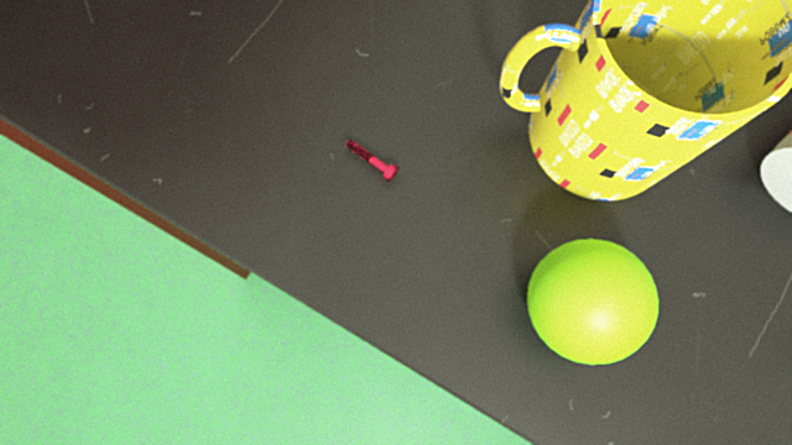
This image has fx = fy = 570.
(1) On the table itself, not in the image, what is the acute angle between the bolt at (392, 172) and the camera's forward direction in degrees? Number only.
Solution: 57
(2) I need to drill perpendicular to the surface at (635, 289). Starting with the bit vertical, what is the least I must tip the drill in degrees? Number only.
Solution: 22
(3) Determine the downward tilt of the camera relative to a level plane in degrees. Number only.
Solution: 76
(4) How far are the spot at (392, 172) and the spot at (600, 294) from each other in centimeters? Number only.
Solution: 14.1
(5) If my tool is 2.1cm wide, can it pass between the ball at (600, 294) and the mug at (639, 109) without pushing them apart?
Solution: Yes.
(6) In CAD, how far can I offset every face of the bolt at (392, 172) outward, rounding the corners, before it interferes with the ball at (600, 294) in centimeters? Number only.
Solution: 10.2
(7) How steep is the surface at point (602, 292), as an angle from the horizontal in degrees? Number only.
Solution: 9
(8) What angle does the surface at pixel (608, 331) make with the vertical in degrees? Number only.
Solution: 55
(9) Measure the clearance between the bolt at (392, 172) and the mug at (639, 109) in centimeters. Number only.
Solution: 7.5
